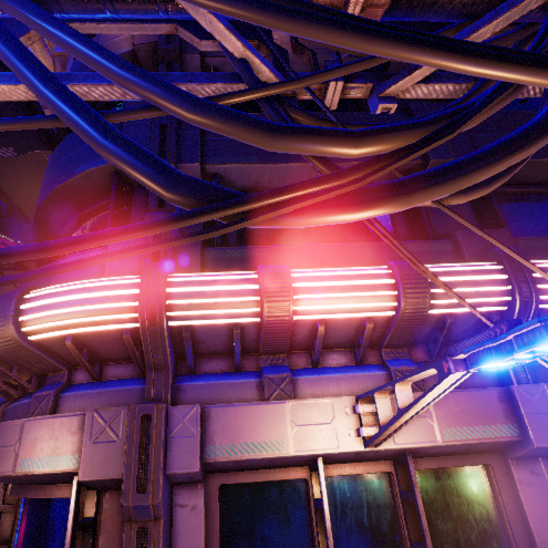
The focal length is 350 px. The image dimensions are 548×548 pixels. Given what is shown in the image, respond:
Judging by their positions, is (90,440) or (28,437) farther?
(28,437)

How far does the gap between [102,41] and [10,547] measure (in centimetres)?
1026

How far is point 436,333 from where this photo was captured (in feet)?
17.5

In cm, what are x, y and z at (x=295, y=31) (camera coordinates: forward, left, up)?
(220, -12, 146)

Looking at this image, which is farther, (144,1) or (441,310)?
(441,310)

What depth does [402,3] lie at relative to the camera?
3572 millimetres

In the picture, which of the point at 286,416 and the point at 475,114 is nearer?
the point at 475,114

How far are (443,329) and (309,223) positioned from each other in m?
4.08

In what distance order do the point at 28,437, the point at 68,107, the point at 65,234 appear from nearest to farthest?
the point at 68,107 → the point at 28,437 → the point at 65,234

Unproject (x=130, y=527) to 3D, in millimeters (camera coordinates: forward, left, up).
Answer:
(3617, 1543, -2713)

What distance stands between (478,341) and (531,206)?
6.56 metres

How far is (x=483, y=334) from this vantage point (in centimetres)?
237

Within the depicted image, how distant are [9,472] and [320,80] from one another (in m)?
5.69

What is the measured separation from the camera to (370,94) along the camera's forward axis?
4149 millimetres

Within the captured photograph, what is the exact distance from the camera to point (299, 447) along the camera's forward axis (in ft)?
14.3

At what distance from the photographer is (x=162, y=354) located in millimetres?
4545

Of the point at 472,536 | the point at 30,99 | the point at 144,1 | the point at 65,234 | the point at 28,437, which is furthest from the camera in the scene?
the point at 65,234

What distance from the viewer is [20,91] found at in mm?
3653

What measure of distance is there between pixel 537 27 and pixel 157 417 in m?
6.34

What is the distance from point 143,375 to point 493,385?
16.5ft

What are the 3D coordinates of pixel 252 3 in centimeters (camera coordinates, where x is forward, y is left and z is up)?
(217, 13, 162)

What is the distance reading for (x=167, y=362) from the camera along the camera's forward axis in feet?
15.1

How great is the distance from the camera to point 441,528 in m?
4.75
